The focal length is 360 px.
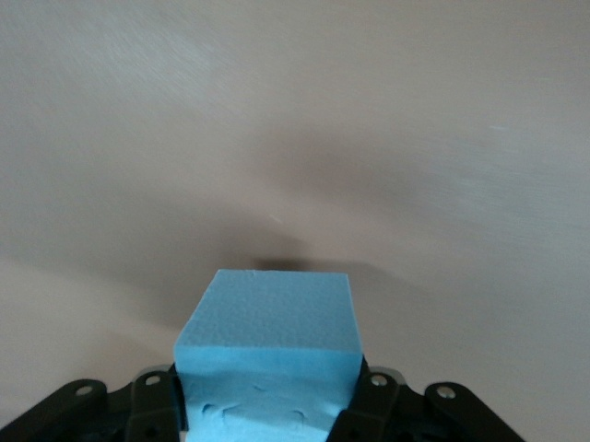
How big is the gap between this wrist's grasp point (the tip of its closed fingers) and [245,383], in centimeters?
5.1

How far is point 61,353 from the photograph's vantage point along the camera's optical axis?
8.45 inches

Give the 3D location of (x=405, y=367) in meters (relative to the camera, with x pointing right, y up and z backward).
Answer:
(0.064, -0.086, -0.213)

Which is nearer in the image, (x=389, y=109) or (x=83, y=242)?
(x=389, y=109)

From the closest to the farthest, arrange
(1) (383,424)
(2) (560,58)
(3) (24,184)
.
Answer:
(1) (383,424)
(2) (560,58)
(3) (24,184)

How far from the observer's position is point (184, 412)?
4.73 inches

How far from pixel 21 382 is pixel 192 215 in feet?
0.525

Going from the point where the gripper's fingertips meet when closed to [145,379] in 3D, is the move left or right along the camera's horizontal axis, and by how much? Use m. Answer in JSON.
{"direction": "left", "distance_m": 0.039}

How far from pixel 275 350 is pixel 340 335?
23 millimetres

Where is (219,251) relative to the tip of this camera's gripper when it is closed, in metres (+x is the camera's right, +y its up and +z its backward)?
(-0.032, 0.048, -0.029)

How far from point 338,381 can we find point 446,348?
12.2 centimetres

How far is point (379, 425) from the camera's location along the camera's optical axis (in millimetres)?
86

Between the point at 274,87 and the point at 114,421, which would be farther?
the point at 274,87

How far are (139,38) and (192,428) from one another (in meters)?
0.166

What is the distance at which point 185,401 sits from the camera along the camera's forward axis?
121mm

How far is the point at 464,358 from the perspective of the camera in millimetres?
211

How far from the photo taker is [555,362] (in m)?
0.210

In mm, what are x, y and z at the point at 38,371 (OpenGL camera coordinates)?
(-161, -91, -219)

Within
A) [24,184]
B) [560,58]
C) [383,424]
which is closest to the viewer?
[383,424]

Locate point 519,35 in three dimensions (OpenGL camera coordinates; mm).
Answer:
(100, 86, -161)

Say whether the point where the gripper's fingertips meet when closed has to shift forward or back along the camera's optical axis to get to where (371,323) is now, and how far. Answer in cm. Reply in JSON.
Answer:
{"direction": "forward", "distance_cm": 4.1}

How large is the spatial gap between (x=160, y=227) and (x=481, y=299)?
181 millimetres

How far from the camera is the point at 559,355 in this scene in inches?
8.23

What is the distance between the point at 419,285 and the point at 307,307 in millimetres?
91

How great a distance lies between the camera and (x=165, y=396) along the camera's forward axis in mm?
103

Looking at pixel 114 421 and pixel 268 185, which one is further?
pixel 268 185

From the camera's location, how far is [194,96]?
0.560 ft
